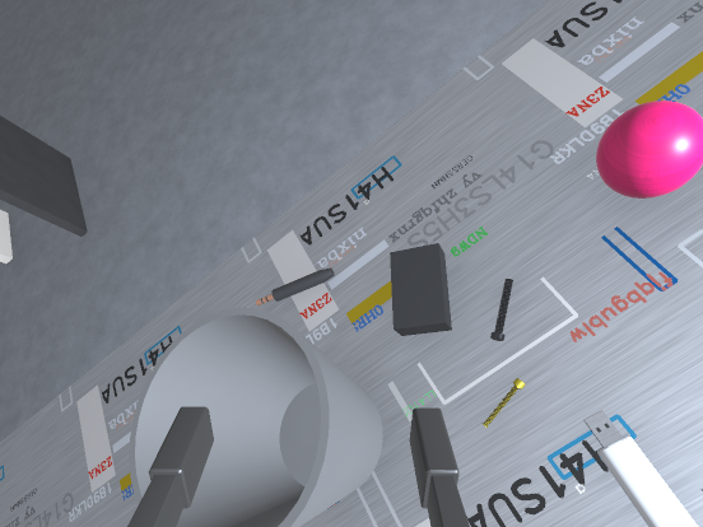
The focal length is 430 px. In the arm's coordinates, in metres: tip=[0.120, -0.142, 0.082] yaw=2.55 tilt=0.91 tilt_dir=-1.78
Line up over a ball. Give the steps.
Ball: pixel (652, 149)
Where the gripper would land, going straight down: (350, 429)
Error right in the picture ~ 0.124 m
Error up in the picture ~ 0.104 m
Picture right, in the arm's axes = (cos(yaw), sin(yaw)) = (cos(2.55), sin(2.55)) = (-0.830, 0.558)
Picture up, in the arm's axes = (-sin(yaw), cos(yaw)) = (-0.558, -0.830)
Move = error right * picture right + error up * picture up = 0.124 * (-0.830, 0.558) + 0.104 * (-0.558, -0.830) = (-0.161, -0.017) m
New position = tip + move = (0.120, -0.142) + (-0.161, -0.017) = (-0.041, -0.159) m
Length of the move = sqrt((-0.161)**2 + (-0.017)**2) = 0.162 m
Lined up before the move (within 0.02 m)? 0.162 >= 0.02, so no
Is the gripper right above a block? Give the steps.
Block: pixel (419, 290)
Where the gripper would land, going straight down: (350, 429)
Error right in the picture ~ 0.022 m
Error up in the picture ~ 0.068 m
Picture right, in the arm's axes = (cos(yaw), sin(yaw)) = (cos(2.55), sin(2.55)) = (-0.830, 0.558)
Picture up, in the arm's axes = (-sin(yaw), cos(yaw)) = (-0.558, -0.830)
Move = error right * picture right + error up * picture up = 0.022 * (-0.830, 0.558) + 0.068 * (-0.558, -0.830) = (-0.056, -0.044) m
New position = tip + move = (0.120, -0.142) + (-0.056, -0.044) = (0.064, -0.186) m
Length of the move = sqrt((-0.056)**2 + (-0.044)**2) = 0.071 m
Lined up (within 0.02 m)? 0.071 >= 0.02, so no
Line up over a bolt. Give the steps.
Bolt: pixel (504, 400)
Where the gripper would land, going straight down: (350, 429)
Error right in the picture ~ 0.056 m
Error up in the picture ~ 0.014 m
Picture right, in the arm's axes = (cos(yaw), sin(yaw)) = (cos(2.55), sin(2.55)) = (-0.830, 0.558)
Picture up, in the arm's axes = (-sin(yaw), cos(yaw)) = (-0.558, -0.830)
Move = error right * picture right + error up * picture up = 0.056 * (-0.830, 0.558) + 0.014 * (-0.558, -0.830) = (-0.054, 0.020) m
New position = tip + move = (0.120, -0.142) + (-0.054, 0.020) = (0.066, -0.122) m
Length of the move = sqrt((-0.054)**2 + 0.020**2) = 0.058 m
Lined up before the move (within 0.02 m)? 0.058 >= 0.02, so no
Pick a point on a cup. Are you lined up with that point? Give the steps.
Cup: pixel (255, 433)
Where the gripper would land, going straight down: (350, 429)
Error right in the picture ~ -0.065 m
Error up in the picture ~ 0.000 m
Picture right, in the arm's axes = (cos(yaw), sin(yaw)) = (cos(2.55), sin(2.55)) = (-0.830, 0.558)
Picture up, in the arm's axes = (-sin(yaw), cos(yaw)) = (-0.558, -0.830)
Move = error right * picture right + error up * picture up = -0.065 * (-0.830, 0.558) + 0.000 * (-0.558, -0.830) = (0.054, -0.036) m
New position = tip + move = (0.120, -0.142) + (0.054, -0.036) = (0.174, -0.178) m
Length of the move = sqrt(0.054**2 + (-0.036)**2) = 0.065 m
Lined up (within 0.02 m)? 0.065 >= 0.02, so no
